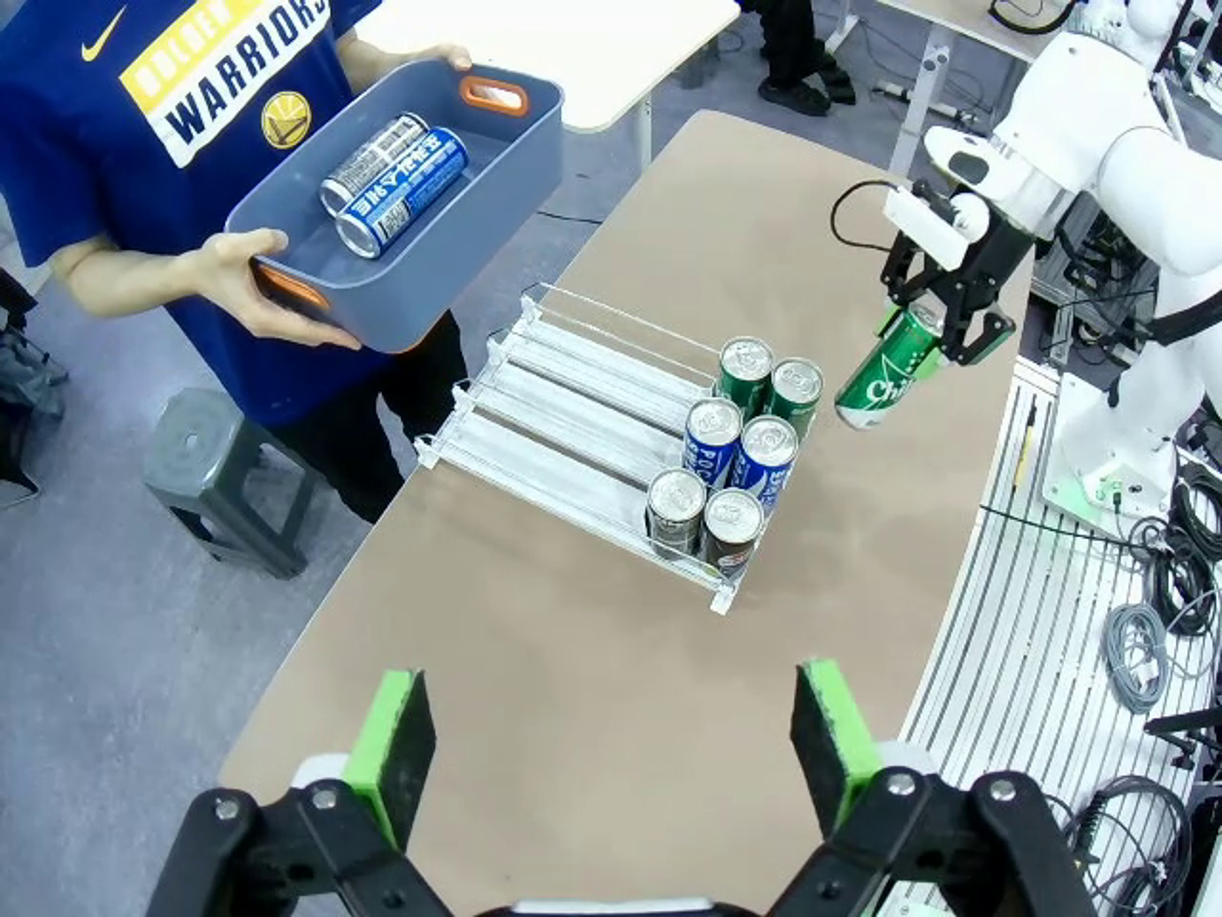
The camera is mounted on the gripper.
Operator: If the robot visits the blue can located at (379,214) first and then the dark can located at (732,514), which way does it travel between them, right or left?
Robot: Right.
Operator: If a laser pointer's dot moved from the dark can located at (732,514) to the blue can located at (379,214) on a screen displaying this picture, would it travel left or right?
Robot: Left.
Operator: Which would use up more space in a suitcase: the dark can located at (732,514) or the blue bin located at (388,300)?
Robot: The blue bin.
Operator: If a report wrongly lists one of the blue bin located at (388,300) or the dark can located at (732,514) as the larger, which one does it list?
Robot: The dark can.
